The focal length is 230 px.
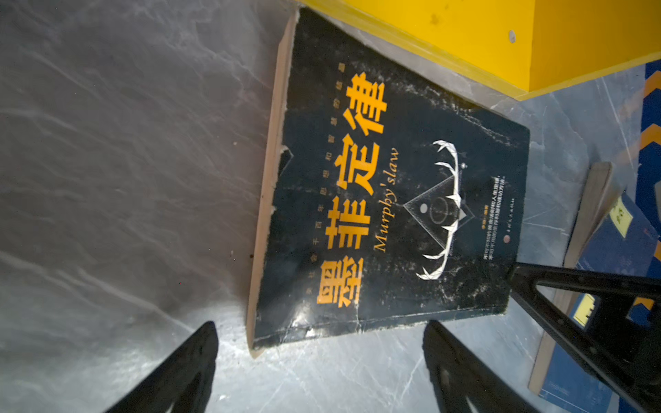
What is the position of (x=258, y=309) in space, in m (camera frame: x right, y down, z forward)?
(-0.030, 0.046, 0.108)

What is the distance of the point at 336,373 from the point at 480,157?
0.571 feet

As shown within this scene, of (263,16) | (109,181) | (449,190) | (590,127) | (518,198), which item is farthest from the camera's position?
(590,127)

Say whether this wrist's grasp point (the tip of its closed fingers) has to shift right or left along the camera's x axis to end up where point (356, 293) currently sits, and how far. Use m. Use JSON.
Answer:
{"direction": "right", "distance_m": 0.021}

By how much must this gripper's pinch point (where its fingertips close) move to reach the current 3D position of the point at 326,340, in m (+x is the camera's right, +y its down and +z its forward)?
(0.004, 0.029, 0.050)

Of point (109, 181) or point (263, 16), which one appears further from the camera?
point (263, 16)

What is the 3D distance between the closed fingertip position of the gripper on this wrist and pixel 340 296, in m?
0.038

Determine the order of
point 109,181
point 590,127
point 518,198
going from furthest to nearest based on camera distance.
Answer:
point 590,127 → point 518,198 → point 109,181

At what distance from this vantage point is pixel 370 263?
13.8 cm

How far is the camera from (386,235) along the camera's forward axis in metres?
0.141

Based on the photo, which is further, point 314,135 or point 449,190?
point 449,190

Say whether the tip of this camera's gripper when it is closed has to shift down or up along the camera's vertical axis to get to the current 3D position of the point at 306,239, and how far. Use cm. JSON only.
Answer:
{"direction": "up", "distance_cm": 3.3}

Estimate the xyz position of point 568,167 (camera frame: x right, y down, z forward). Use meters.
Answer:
(0.278, -0.037, 0.261)

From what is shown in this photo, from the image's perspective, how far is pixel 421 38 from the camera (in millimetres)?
154

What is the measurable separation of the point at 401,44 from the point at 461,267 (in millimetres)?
154

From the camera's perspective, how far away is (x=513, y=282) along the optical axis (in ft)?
0.513

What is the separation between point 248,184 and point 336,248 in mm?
57

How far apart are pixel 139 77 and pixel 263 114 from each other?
2.12 inches

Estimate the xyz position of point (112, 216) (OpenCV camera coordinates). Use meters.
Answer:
(-0.090, 0.006, 0.099)

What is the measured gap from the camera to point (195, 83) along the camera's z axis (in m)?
0.110

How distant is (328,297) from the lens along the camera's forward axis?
0.127m

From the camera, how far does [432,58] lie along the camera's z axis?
0.169 meters

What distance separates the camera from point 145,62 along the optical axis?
102 millimetres

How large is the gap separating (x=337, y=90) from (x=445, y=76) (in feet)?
0.381

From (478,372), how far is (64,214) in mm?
157

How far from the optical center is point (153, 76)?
0.104m

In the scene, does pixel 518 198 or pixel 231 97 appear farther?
pixel 518 198
